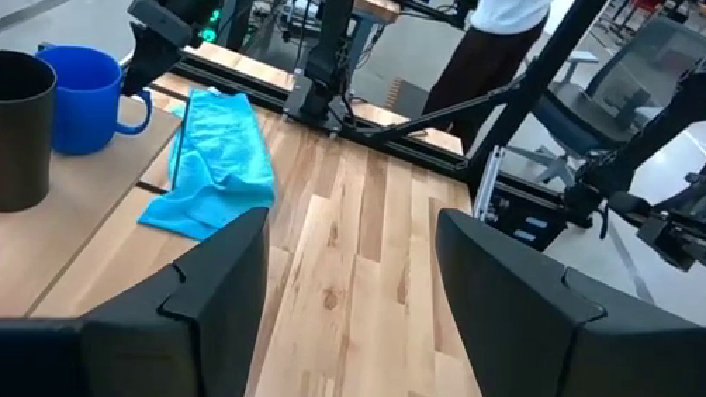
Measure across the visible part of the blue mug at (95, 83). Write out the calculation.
Real size: about 10.8 cm
Opposite edges: (89, 48), (106, 145)
Apparent size = sqrt((106 - 89)^2 + (145 - 48)^2) = 98 px
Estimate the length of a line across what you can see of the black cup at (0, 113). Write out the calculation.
Real size: about 14.1 cm
Opposite edges: (0, 51), (0, 210)
Apparent size = 210 - 51 = 159 px
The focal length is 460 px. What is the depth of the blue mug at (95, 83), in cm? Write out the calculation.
Depth = focal length * real size / apparent size = 460 * 10.8 / 98 = 50.7 cm
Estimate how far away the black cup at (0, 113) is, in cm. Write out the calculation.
Depth = focal length * real size / apparent size = 460 * 14.1 / 159 = 40.8 cm
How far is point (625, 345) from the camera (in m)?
0.05
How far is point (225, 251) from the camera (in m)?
0.08
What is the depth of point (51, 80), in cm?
38.4
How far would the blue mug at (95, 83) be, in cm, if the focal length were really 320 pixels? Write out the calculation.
Depth = focal length * real size / apparent size = 320 * 10.8 / 98 = 35.3 cm
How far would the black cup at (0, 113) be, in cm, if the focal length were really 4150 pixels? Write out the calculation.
Depth = focal length * real size / apparent size = 4150 * 14.1 / 159 = 368.0 cm
